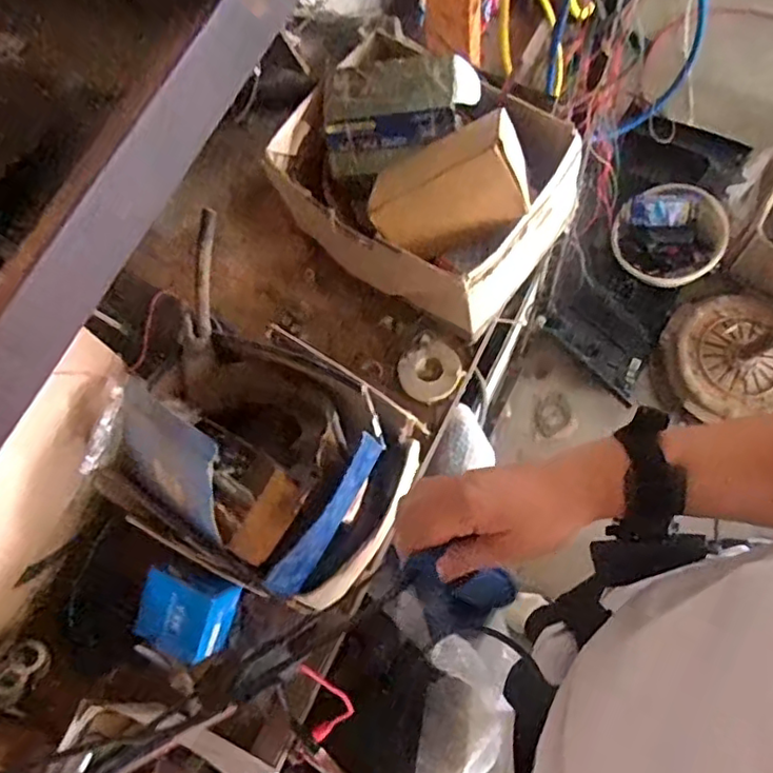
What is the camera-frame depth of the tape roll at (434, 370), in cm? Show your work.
Opposite edges: (406, 395), (453, 348)
Physical size parallel to the image plane ≈ 9.0 cm
Size in pixels = √((453 − 406)² + (395 − 348)²) = 66 px
Focal length ≈ 650 px
Depth = focal length × physical size / size in pixels = 650 × 9.0 / 66 = 88.6 cm
